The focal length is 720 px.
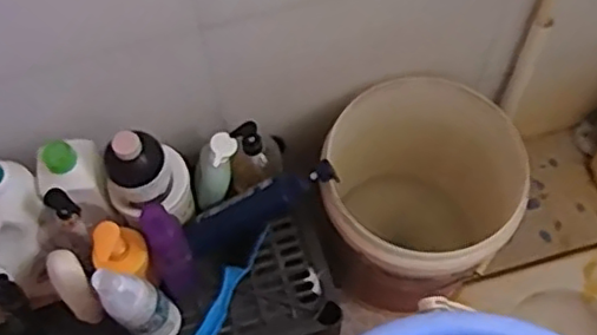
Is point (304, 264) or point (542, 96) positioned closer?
point (304, 264)

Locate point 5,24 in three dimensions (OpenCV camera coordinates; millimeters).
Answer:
(-355, -174, 862)

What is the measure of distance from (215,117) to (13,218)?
0.32m

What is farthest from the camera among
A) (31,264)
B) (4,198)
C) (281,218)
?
(281,218)

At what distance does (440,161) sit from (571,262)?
335mm

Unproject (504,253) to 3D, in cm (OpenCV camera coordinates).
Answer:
(39.0, 16.2, 136.9)

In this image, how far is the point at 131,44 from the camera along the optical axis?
947 millimetres

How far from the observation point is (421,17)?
1.03 metres

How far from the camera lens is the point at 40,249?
98.8cm

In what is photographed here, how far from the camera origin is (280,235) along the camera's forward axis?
3.623ft

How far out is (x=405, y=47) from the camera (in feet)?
3.55

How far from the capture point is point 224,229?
1.07 metres

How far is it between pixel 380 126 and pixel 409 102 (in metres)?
0.07

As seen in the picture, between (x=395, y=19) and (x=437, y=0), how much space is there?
6.3 cm

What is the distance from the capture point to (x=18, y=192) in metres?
0.92

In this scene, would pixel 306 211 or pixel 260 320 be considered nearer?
pixel 260 320

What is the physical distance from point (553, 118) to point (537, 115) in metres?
0.05

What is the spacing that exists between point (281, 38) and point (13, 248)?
0.46m

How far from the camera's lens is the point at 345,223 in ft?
3.41

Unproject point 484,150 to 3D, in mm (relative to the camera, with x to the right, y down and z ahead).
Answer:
(321, -30, 1250)

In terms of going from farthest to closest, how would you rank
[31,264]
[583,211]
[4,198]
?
[583,211], [31,264], [4,198]

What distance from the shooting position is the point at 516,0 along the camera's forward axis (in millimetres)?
1041

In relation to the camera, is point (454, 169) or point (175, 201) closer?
point (175, 201)
